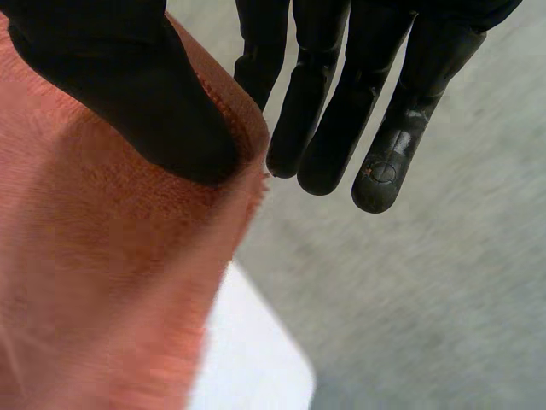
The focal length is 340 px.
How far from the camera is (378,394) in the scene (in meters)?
0.76

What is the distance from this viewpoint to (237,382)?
0.57m

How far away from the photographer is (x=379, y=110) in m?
0.67

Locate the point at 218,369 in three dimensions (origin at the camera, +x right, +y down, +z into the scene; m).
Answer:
(-0.085, 0.278, 0.557)

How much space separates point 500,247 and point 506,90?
29.4cm

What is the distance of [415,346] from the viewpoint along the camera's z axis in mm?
720

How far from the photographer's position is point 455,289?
679 millimetres

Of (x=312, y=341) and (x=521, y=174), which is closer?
(x=521, y=174)

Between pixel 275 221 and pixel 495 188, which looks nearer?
pixel 495 188

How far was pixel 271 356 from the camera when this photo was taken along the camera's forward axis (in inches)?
27.26

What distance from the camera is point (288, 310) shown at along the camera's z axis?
796 mm

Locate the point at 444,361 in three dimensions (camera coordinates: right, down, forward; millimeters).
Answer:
(370, 339, 708)

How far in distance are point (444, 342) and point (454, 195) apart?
1.022 ft

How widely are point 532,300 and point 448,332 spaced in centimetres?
16.7

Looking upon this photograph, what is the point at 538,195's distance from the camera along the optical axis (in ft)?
2.01

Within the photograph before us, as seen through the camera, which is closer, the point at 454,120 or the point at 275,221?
the point at 454,120

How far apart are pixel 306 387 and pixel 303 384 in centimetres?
1.3

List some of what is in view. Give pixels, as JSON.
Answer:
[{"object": "towel", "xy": [93, 290]}]
